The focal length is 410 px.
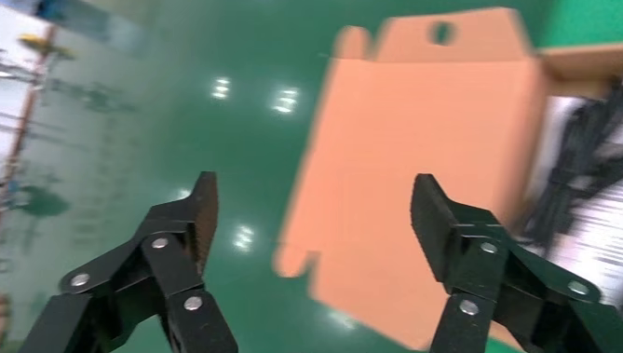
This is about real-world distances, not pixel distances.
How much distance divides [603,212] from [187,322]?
1.290 ft

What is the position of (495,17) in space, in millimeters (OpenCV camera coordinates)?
(199, -173, 445)

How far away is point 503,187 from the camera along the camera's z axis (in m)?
0.400

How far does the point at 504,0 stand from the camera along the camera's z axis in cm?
46.4

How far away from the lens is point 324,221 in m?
0.543

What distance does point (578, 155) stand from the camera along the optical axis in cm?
38.2

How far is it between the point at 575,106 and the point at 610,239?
0.127m

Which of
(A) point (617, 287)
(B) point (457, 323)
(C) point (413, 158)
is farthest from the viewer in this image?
(C) point (413, 158)

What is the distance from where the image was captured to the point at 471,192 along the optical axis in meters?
0.420

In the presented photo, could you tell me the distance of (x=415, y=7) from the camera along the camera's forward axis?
545 mm

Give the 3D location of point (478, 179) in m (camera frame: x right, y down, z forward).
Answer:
(0.169, 0.003, 0.420)

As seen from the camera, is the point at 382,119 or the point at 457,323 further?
the point at 382,119

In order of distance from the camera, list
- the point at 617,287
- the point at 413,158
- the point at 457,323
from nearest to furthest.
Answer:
the point at 457,323 < the point at 617,287 < the point at 413,158

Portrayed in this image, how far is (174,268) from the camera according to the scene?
4.02 inches

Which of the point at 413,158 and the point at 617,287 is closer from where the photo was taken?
the point at 617,287

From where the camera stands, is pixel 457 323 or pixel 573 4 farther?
pixel 573 4

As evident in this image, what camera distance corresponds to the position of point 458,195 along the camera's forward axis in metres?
0.428

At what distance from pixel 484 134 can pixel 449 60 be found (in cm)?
10.8

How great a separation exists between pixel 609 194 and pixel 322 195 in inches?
12.26

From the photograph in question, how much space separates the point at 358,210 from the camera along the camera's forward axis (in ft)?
1.672

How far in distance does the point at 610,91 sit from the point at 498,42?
118 mm

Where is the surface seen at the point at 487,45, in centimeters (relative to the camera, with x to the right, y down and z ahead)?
(19.3, -14.5, 45.3)
